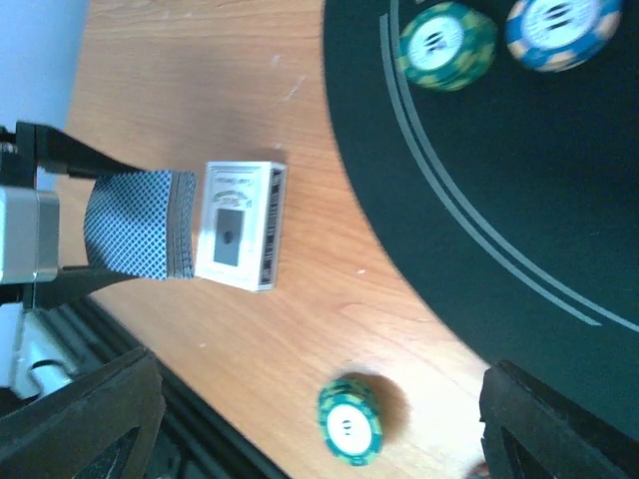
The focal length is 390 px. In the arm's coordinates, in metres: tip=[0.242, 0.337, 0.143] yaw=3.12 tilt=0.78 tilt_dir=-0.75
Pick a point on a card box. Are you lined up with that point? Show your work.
Card box: pixel (240, 225)
Going straight down, the gripper lands at: (478, 314)
Offset right in the picture: about -0.154 m
Offset up in the picture: about 0.051 m
Picture right, in the arm's axes = (cos(yaw), sin(yaw)) = (cos(3.12), sin(3.12)) = (-1.000, 0.022)
Picture up, in the arm's axes = (-sin(yaw), cos(yaw)) = (-0.022, -1.000)
Move = offset right * picture right + offset up * picture up = -0.154 * (-1.000, 0.022) + 0.051 * (-0.022, -1.000) = (0.153, -0.054) m
New position = tip + move = (0.242, 0.337) + (0.153, -0.054) = (0.395, 0.283) m
Length of the move = sqrt(0.153^2 + (-0.054)^2) = 0.162 m
Lined up (within 0.02 m)? 0.162 >= 0.02, so no
